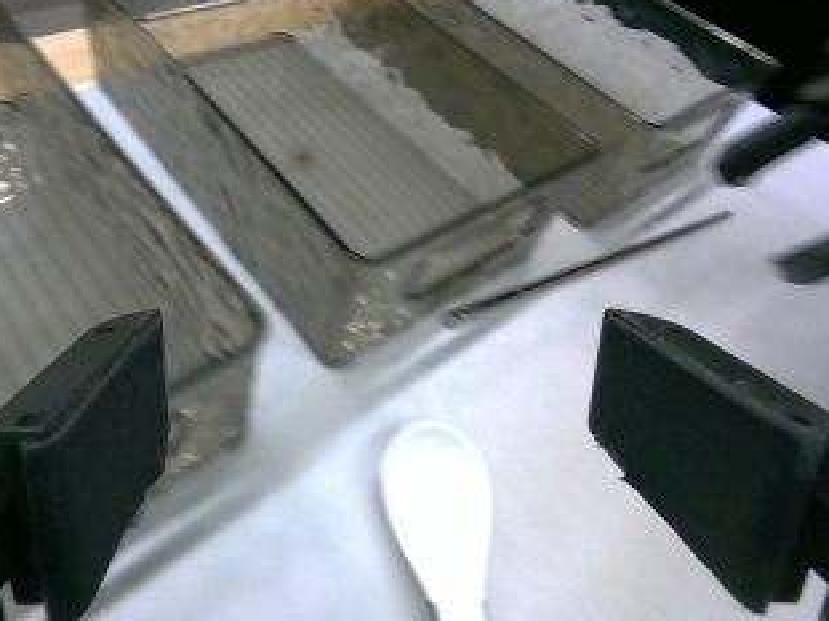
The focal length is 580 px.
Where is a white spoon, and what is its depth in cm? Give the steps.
Pixel: (435, 470)
Edge pixels: (390, 521), (491, 521)
Size in the image = 491 - 390 = 101 px
Actual size: about 4.0 cm
Distance = focal length * actual size / size in the image = 580 * 4.0 / 101 = 23.0 cm
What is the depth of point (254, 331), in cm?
18.6
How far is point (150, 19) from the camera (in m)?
0.365
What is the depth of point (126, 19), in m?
0.282
